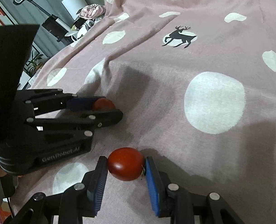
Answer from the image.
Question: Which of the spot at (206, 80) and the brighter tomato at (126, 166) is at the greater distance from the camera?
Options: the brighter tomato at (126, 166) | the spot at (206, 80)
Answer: the spot at (206, 80)

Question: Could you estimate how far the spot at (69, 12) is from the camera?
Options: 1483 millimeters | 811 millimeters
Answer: 811 millimeters

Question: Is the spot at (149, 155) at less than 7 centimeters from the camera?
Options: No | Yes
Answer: No

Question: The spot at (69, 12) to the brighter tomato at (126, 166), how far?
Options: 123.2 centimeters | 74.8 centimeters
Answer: 123.2 centimeters

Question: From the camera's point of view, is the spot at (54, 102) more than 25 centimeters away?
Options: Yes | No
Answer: No

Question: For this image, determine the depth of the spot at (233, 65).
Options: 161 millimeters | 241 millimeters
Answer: 161 millimeters

